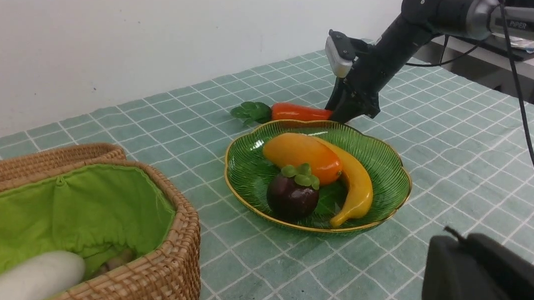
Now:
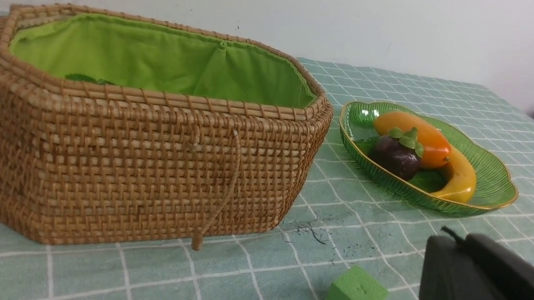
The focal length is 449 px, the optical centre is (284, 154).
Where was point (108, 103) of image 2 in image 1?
out of view
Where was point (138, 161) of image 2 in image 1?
out of view
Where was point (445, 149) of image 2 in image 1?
[336, 162]
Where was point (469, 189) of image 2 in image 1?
[368, 195]
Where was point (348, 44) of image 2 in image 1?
[218, 57]
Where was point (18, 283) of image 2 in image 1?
out of view
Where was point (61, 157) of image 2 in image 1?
out of view
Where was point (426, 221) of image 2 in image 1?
[335, 252]
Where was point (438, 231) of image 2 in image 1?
[348, 258]
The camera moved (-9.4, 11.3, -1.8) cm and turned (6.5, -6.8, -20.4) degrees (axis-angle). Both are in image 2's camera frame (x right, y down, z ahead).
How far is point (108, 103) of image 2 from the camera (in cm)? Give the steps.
In image 1: out of view, so can't triangulate
Estimated depth ≈ 28.4 cm
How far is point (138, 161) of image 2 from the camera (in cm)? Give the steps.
In image 1: out of view, so can't triangulate
Estimated depth ≈ 30.7 cm
